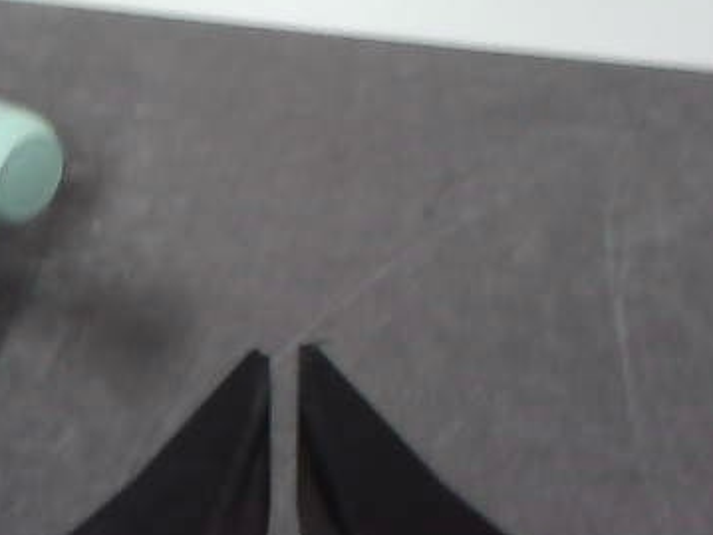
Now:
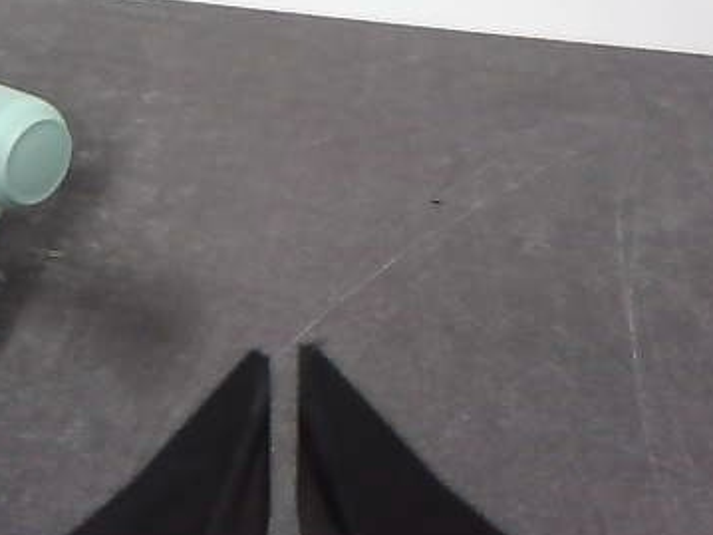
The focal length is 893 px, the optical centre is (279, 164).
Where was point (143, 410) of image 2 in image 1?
[136, 422]
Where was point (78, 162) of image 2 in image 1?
[70, 176]
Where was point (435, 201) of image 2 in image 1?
[427, 213]
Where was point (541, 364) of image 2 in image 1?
[531, 373]
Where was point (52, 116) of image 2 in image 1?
[43, 131]
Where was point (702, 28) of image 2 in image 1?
[690, 41]
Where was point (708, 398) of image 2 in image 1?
[697, 406]
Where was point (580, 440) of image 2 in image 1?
[571, 448]
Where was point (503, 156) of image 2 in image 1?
[494, 167]
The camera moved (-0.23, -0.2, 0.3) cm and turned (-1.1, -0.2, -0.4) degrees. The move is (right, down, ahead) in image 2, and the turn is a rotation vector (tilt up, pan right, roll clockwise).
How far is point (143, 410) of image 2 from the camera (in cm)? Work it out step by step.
Match in image 1: (136, 422)
Lens distortion: small
Corrected for the turn = (136, 422) rotated by (1.1, 0.2, 0.4) degrees = (138, 402)
Parallax in y = 402 - 410 = -8 px, too small to triangulate
Estimated depth ≈ 31.9 cm
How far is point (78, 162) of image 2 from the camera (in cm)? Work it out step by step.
Match in image 1: (70, 176)
Lens distortion: small
Corrected for the turn = (70, 176) rotated by (1.1, 0.2, 0.4) degrees = (73, 157)
Parallax in x = 73 - 78 = -5 px, too small to triangulate
Estimated depth ≈ 47.7 cm
